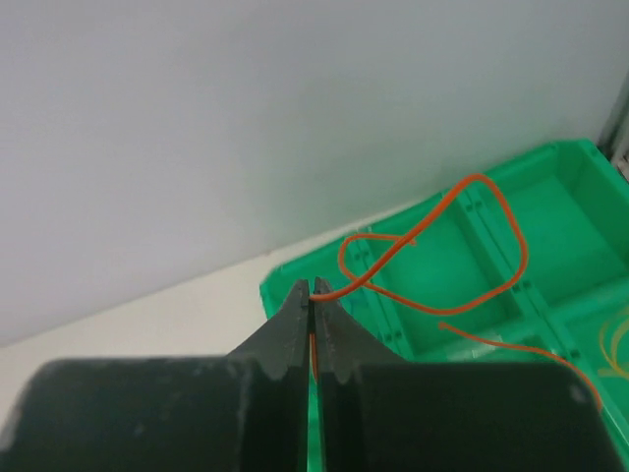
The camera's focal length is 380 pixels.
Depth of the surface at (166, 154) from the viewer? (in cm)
around 34.7 cm
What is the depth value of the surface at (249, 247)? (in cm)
around 52.1 cm
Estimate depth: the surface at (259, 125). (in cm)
around 33.6 cm
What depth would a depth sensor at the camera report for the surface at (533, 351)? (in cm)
around 31.6 cm
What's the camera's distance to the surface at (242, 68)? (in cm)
around 28.5 cm
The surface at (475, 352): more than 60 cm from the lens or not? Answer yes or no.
no
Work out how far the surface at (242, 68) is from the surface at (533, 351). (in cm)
around 32.4 cm
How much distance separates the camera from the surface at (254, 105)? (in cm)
around 31.7 cm
